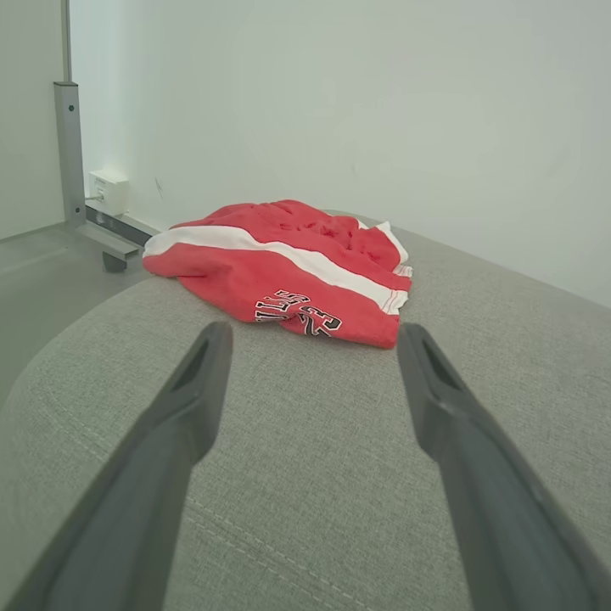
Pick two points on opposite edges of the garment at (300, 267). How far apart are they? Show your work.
True size ≈ 24.9 cm
Opposite edges: (156, 235), (407, 291)
Size in the image = √((407 − 156)² + (291 − 235)²) = 257 px
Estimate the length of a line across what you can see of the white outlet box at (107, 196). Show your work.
True size ≈ 10.1 cm
Opposite edges: (107, 170), (107, 214)
Size in the image = 214 − 170 = 44 px
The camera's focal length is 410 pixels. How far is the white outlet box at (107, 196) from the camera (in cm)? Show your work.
Depth = focal length × true size / size in the image = 410 × 10.1 / 44 = 94.1 cm
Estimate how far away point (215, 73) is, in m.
0.802
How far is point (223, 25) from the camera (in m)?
0.760
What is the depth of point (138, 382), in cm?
26.2
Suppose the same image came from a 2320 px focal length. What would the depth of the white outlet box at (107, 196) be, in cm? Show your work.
Depth = focal length × true size / size in the image = 2320 × 10.1 / 44 = 532.5 cm
